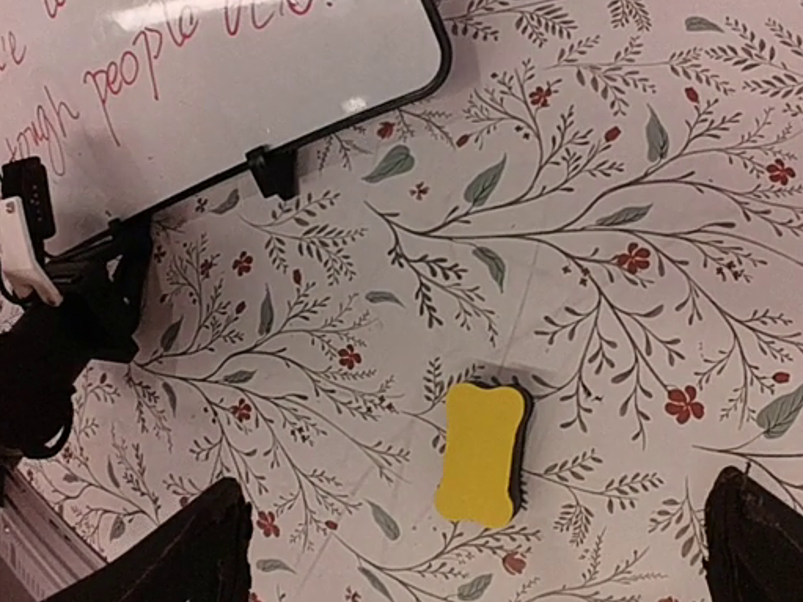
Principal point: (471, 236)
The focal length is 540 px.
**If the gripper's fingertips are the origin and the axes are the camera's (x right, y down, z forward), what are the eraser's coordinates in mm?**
(7, 32, 147)

